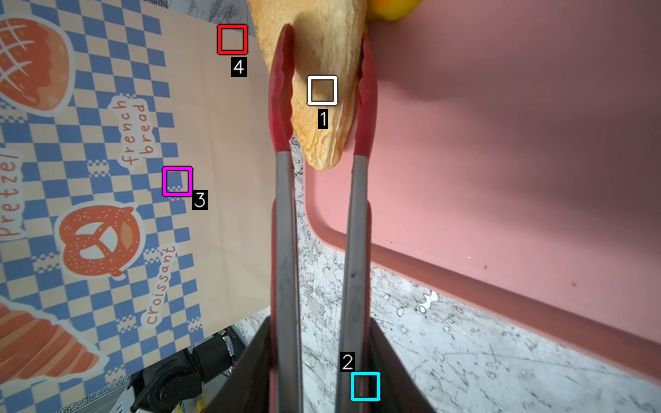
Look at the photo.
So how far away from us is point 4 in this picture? Approx. 0.234 m
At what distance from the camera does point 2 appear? Approx. 0.071 m
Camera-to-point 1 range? Approx. 0.149 m
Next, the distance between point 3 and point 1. Approx. 0.152 m
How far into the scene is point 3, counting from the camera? Approx. 0.209 m
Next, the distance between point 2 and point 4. Approx. 0.281 m
